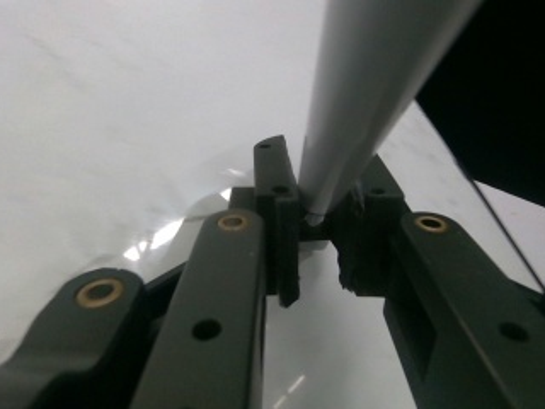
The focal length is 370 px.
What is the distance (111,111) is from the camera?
106 millimetres

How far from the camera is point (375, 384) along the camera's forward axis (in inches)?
4.65

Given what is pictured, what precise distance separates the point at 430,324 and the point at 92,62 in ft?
0.365

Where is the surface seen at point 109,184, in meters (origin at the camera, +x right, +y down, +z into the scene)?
(-0.043, -0.005, 0.099)

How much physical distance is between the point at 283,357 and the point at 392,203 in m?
0.056

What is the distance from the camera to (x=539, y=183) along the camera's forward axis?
12.63 inches

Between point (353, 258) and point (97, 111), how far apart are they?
0.080 m

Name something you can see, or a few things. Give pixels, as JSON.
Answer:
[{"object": "slim white pen", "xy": [367, 94]}]

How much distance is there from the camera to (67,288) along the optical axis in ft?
0.205

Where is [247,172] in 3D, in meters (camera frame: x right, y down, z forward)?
(-0.008, -0.010, 0.122)

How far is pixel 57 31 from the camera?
106 mm

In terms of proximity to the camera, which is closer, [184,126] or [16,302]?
[16,302]

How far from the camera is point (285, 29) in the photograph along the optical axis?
0.507 feet

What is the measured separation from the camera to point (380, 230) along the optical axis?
8.4 cm

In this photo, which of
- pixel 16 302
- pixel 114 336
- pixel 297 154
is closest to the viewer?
pixel 114 336

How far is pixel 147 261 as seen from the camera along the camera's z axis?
0.097m

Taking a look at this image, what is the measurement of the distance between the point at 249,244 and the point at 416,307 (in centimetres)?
3.7
